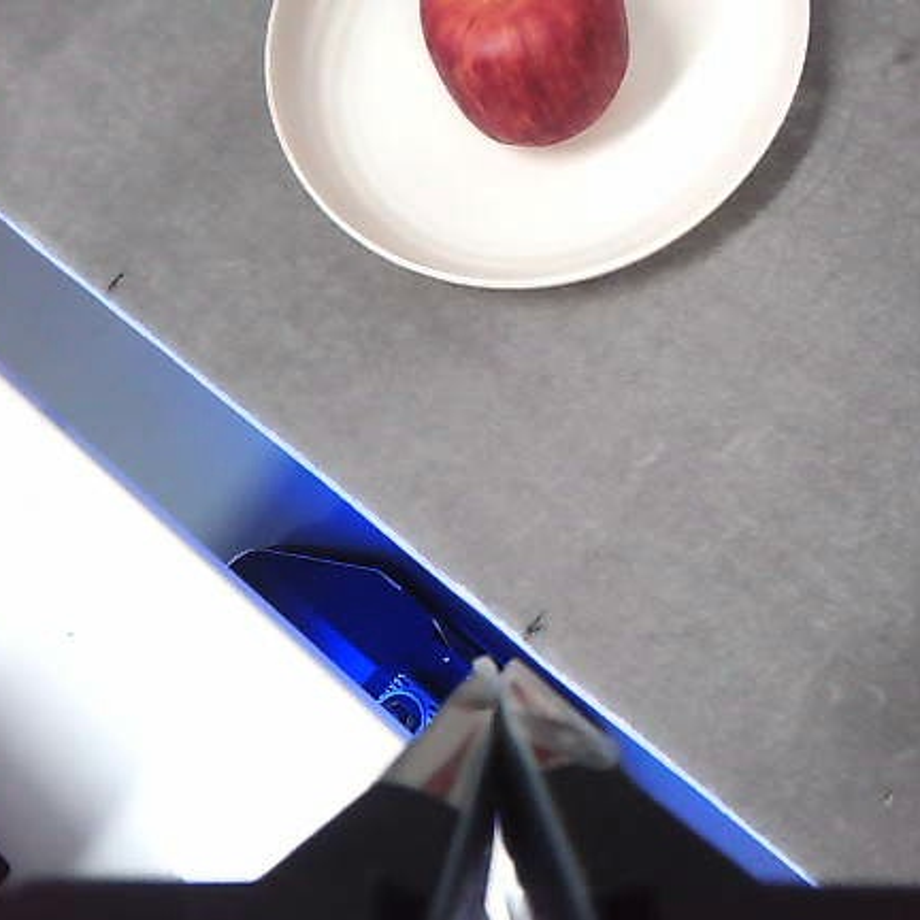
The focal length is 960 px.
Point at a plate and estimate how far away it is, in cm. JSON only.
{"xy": [452, 203], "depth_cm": 36.7}
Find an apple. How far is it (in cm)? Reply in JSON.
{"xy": [533, 69], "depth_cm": 31.6}
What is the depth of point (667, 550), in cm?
33.5
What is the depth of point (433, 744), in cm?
10.5
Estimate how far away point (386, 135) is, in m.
0.38
